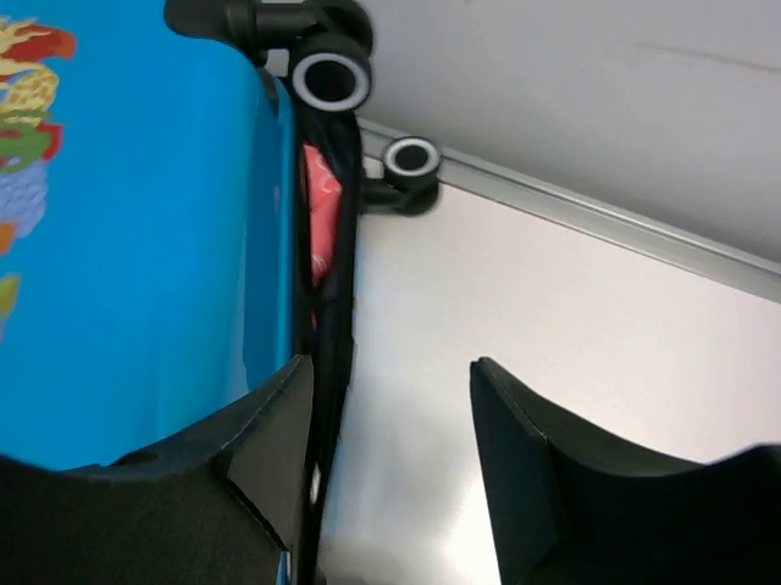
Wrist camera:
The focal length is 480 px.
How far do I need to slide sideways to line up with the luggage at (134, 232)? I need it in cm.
10.7cm to the left.
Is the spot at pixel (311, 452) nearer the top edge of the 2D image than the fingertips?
No.
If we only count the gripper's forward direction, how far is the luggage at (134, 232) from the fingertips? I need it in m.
0.071m.
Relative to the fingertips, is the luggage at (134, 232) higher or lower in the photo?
Higher.
